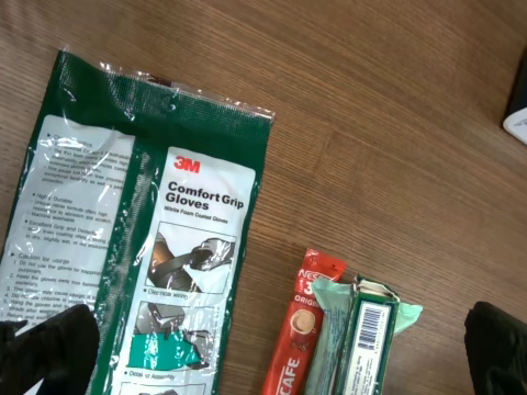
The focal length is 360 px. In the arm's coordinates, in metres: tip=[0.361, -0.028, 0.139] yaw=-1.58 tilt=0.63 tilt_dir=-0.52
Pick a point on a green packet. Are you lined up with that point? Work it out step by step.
Green packet: pixel (141, 182)
Where the gripper would land, going straight down: (207, 267)
Offset right in the picture ≈ -0.042 m
Offset up in the picture ≈ 0.052 m
Picture right, in the arm's axes = (cos(yaw), sin(yaw)) = (cos(-1.58), sin(-1.58)) = (-0.009, -1.000)
Picture up, in the arm's axes = (-sin(yaw), cos(yaw)) = (1.000, -0.009)
Move = offset right * picture right + offset up * picture up = -0.042 * (-0.009, -1.000) + 0.052 * (1.000, -0.009) = (0.052, 0.042) m
Goal = tip + move = (0.361, -0.028) + (0.052, 0.042) = (0.413, 0.014) m
Length of the move = sqrt(0.052^2 + 0.042^2) = 0.067 m
Lined up (within 0.02 m)? 0.067 >= 0.02, so no
